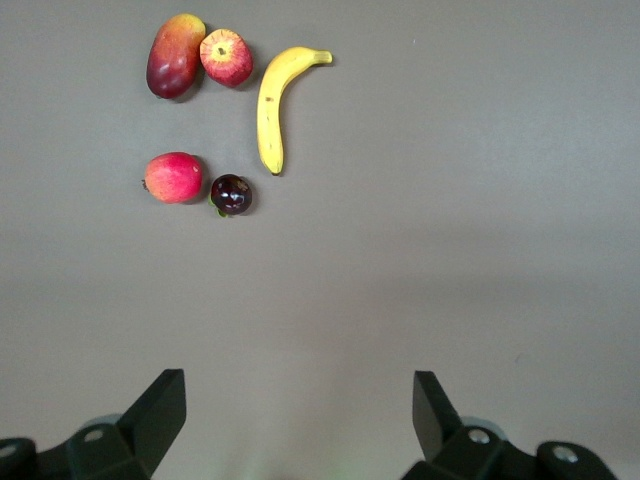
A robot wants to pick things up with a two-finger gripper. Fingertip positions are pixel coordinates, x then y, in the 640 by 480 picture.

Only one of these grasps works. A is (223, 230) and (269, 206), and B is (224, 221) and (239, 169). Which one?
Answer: B

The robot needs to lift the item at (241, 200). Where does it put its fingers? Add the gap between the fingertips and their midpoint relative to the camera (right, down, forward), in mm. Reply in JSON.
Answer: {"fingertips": [[228, 168], [238, 220]], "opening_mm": 81, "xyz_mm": [-138, -76, 594]}

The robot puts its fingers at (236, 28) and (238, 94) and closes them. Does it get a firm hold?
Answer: Yes

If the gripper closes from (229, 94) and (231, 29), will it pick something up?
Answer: Yes

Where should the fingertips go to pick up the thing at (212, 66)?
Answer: [[207, 83], [251, 39]]

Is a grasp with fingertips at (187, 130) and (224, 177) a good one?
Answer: No

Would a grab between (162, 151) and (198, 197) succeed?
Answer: Yes

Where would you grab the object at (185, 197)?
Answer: [[174, 146], [177, 208]]

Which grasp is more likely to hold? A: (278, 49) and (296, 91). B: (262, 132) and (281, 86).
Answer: A

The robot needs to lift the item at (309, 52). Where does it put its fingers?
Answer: [[255, 94], [289, 111]]

